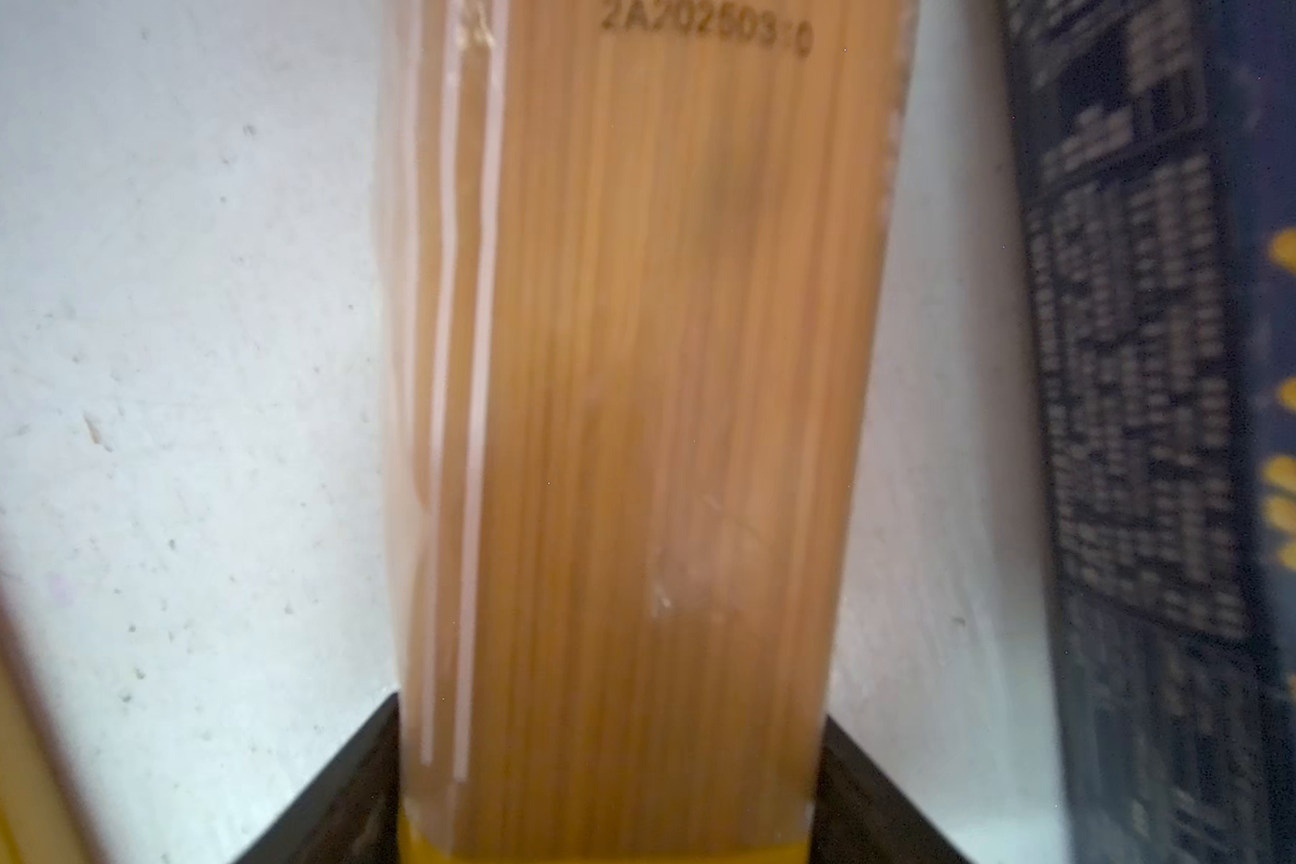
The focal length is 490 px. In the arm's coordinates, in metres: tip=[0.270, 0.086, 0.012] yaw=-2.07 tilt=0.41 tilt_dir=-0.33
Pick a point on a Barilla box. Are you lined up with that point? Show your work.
Barilla box: at (1166, 96)
Going straight down, the gripper lands at: (600, 709)
Error right in the image ~ 0.069 m
Error up in the image ~ 0.091 m
Image right, in the arm's axes = (cos(yaw), sin(yaw)) = (cos(-2.07), sin(-2.07)) = (-0.479, -0.878)
Image up, in the arm's axes = (-sin(yaw), cos(yaw)) = (0.878, -0.479)
Move = error right * image right + error up * image up = 0.069 * (-0.479, -0.878) + 0.091 * (0.878, -0.479) = (0.047, -0.104) m
New position = tip + move = (0.270, 0.086) + (0.047, -0.104) = (0.317, -0.018) m
Length of the move = sqrt(0.047**2 + (-0.104)**2) = 0.114 m
Lined up (within 0.02 m)? 0.114 >= 0.02, so no
